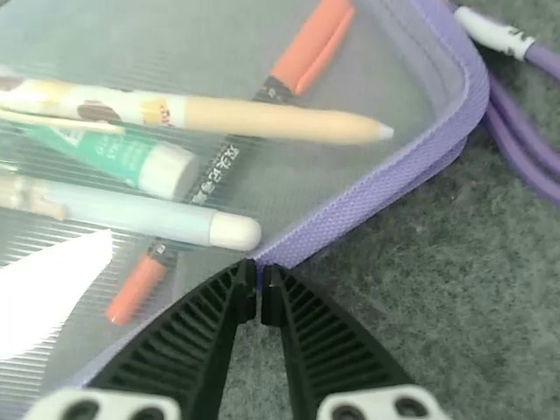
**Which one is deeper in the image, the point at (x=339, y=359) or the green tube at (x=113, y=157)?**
The green tube at (x=113, y=157)

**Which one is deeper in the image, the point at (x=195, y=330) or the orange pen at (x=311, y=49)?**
The orange pen at (x=311, y=49)

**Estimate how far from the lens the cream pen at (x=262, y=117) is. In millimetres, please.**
Roughly 137 mm

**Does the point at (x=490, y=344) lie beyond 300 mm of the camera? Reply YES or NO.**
NO

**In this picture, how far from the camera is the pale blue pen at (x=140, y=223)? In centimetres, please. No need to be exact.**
Roughly 13 cm

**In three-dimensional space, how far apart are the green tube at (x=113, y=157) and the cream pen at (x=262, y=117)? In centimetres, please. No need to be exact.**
Roughly 5 cm

